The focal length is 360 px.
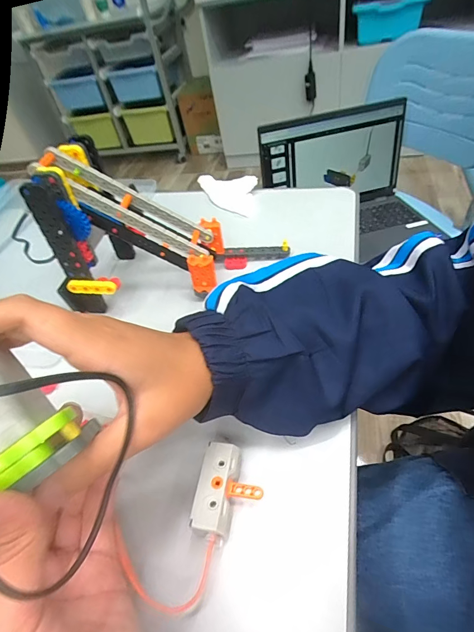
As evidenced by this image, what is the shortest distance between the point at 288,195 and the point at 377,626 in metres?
0.480

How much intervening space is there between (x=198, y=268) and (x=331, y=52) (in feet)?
5.177

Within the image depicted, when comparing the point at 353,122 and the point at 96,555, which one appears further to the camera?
the point at 353,122

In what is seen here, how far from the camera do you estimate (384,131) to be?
87.1cm

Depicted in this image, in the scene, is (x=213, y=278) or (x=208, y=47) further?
(x=208, y=47)

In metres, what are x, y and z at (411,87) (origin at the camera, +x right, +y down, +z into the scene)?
(0.406, -0.532, 0.840)

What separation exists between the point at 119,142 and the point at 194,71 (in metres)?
0.607

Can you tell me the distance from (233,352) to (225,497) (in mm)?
93

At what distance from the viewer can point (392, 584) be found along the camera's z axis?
0.318 meters

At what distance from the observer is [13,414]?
0.157 meters

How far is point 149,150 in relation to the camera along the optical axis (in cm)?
214.4

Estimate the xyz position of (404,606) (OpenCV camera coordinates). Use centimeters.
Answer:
(14.4, 25.1, 31.2)

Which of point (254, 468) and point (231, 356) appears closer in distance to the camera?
point (231, 356)

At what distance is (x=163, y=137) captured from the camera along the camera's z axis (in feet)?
6.734

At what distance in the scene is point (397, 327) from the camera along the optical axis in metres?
0.259

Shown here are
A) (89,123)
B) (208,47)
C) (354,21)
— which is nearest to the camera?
(354,21)

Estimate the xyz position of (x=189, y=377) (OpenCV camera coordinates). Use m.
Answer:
(-0.026, 0.034, 0.202)

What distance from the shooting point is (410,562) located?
320 millimetres

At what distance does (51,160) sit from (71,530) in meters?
0.311

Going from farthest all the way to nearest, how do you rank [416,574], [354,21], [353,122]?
[354,21], [353,122], [416,574]

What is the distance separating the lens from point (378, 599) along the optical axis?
0.318 meters

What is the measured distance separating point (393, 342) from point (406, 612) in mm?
245

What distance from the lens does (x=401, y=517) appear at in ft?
1.100
